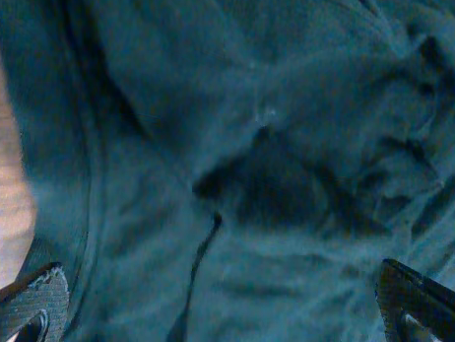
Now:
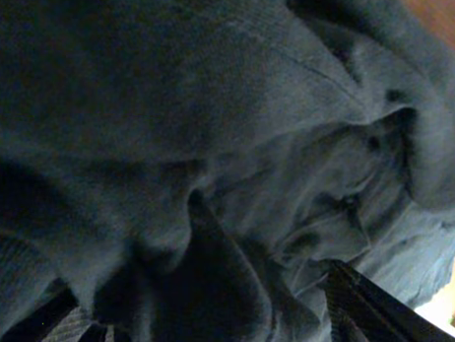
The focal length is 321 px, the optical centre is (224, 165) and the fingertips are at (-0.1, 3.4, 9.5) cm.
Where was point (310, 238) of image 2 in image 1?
[380, 176]
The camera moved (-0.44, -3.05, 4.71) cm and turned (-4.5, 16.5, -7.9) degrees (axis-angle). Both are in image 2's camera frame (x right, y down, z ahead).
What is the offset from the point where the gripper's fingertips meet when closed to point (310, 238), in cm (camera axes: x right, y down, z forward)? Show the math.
Same point in image 1: (380, 176)
Lens distortion: small
With the camera's turn undone = (380, 176) rotated by (4.5, -16.5, 7.9) degrees = (276, 164)
Disparity in y = 164 - 238 = -74 px
Pixels from centre = 164 - 165 = -1 px
Depth = (focal length · move down - pixels from centre · move ahead) / disparity = (321 · (-3.05) - (-1) · 4.71) / (-74) = (-979.05 - (-4.71)) / (-74) = -974.34 / (-74) = 13.2 cm
Right of the camera = (x - centre x) · depth / focal length = (310 - 224) · 13.2 / 321 = 3.5 cm
Down from the camera = (y - centre y) · depth / focal length = (238 - 165) · 13.2 / 321 = 3.0 cm
Offset = (right, down, depth) - fingertips = (3.5, 3.0, 13.2) - (-0.1, 3.4, 9.5) = (3.6, -0.4, 3.7) cm
Is that point where the fingertips would close? no
